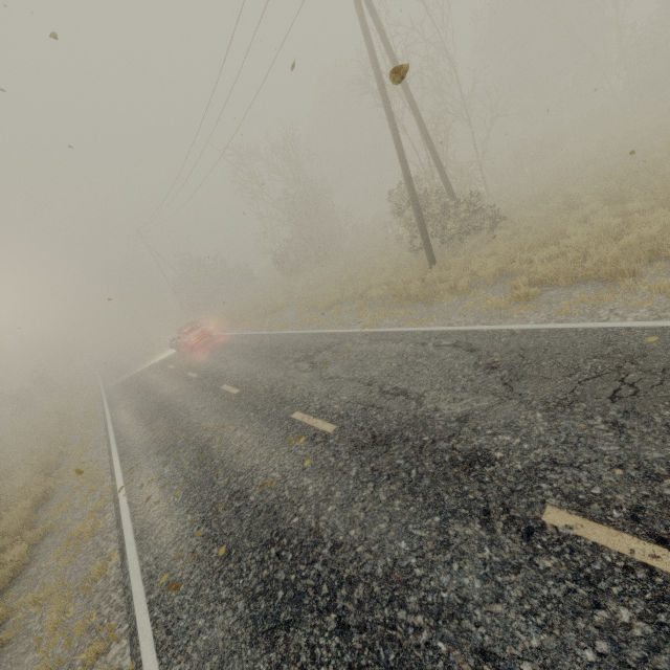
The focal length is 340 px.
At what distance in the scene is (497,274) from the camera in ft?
31.2

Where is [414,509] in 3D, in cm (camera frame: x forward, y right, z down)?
(388, 92, 202)

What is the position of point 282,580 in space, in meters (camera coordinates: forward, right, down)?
(3.91, -0.62, 2.86)

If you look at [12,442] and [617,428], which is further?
[12,442]

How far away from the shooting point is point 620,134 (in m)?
17.8

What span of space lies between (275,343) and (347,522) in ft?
31.2

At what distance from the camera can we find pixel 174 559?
5.10m

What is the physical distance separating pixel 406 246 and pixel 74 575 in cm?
1822

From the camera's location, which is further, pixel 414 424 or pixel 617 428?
pixel 414 424

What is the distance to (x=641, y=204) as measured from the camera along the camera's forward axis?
345 inches

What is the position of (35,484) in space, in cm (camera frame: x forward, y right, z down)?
(1136, -1017, 506)

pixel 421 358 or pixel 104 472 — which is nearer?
pixel 421 358

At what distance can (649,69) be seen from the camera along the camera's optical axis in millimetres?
19625

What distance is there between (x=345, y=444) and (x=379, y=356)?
2.86m

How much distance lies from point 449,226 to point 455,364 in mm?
8744

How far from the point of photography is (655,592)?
2396 mm

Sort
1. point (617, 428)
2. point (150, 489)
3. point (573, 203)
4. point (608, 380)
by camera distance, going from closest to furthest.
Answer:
point (617, 428)
point (608, 380)
point (150, 489)
point (573, 203)

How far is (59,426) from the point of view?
20234 millimetres

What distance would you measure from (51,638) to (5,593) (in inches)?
126

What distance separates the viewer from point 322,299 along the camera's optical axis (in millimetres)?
16094

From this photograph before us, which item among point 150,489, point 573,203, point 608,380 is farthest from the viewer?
point 573,203
